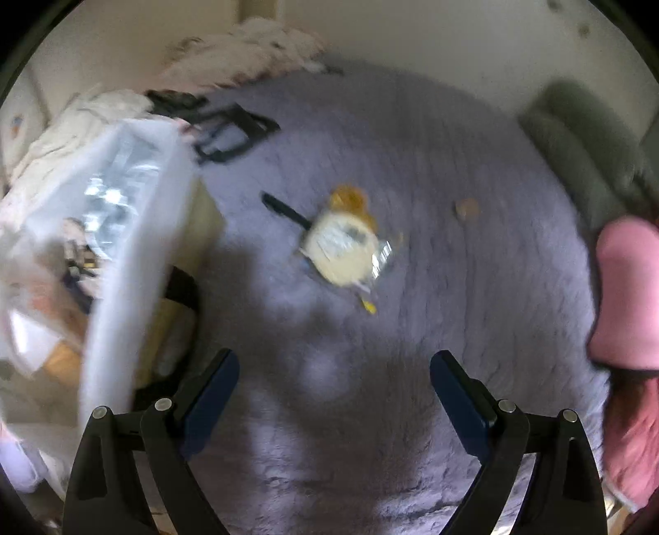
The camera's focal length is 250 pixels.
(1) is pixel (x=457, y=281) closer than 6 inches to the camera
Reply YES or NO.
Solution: NO
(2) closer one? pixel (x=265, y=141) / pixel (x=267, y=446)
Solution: Pixel (x=267, y=446)
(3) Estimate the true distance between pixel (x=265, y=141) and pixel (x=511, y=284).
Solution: 17.9 inches
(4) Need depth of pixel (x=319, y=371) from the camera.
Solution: 9.1 inches
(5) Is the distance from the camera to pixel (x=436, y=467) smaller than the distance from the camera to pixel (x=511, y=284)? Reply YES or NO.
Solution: YES
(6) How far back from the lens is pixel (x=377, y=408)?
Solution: 8.6 inches
